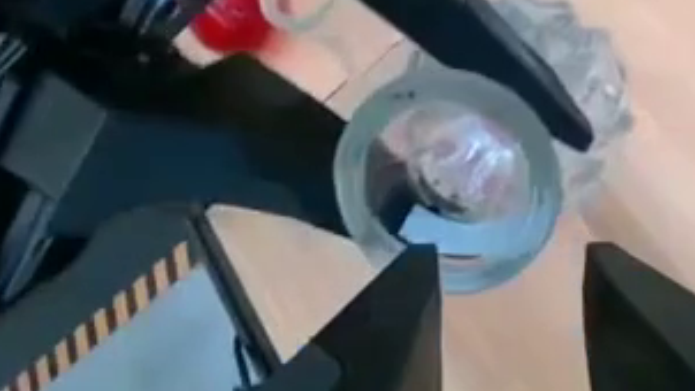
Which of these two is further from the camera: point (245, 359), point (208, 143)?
Point (245, 359).
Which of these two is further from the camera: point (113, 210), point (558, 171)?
Point (113, 210).
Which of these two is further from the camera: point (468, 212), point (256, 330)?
Point (256, 330).
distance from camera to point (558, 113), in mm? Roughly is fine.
130 millimeters.
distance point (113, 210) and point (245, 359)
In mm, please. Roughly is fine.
405 millimeters.
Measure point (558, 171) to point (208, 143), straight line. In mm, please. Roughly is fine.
61 millimeters.
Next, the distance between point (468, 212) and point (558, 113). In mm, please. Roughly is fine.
25 millimeters.
